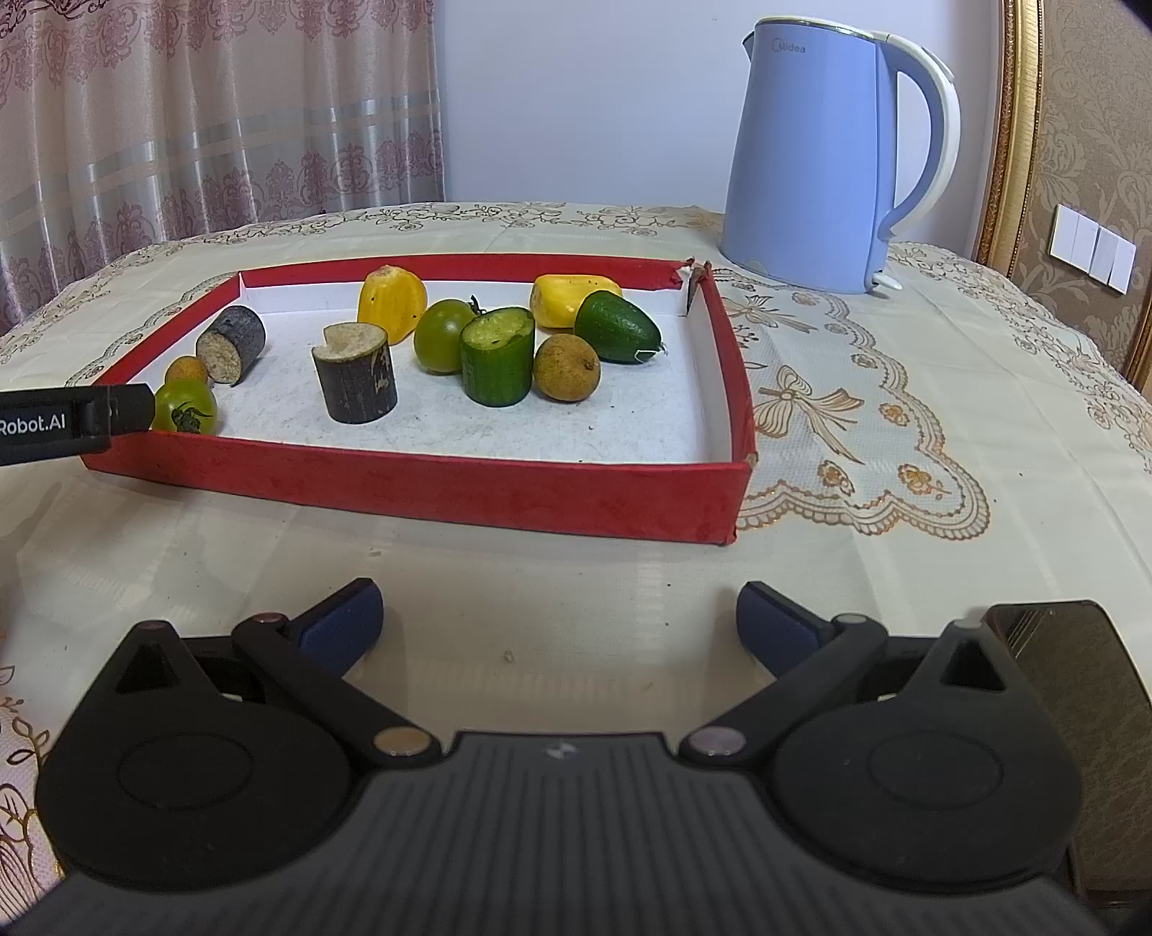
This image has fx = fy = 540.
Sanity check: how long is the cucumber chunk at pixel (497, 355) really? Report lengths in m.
about 0.044 metres
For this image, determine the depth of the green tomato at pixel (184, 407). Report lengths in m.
about 0.192 metres
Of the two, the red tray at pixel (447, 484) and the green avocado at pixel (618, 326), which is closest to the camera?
the red tray
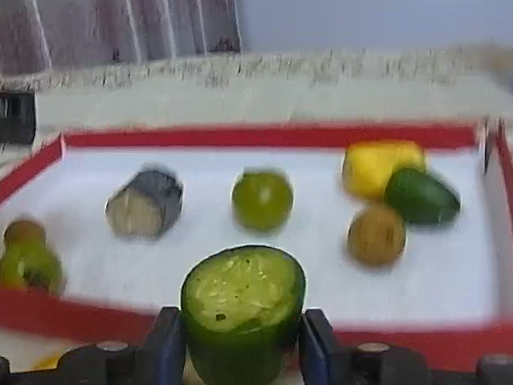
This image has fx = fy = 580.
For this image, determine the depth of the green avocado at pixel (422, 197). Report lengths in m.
about 0.291 metres
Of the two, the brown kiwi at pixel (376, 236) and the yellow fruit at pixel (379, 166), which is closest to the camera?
the brown kiwi
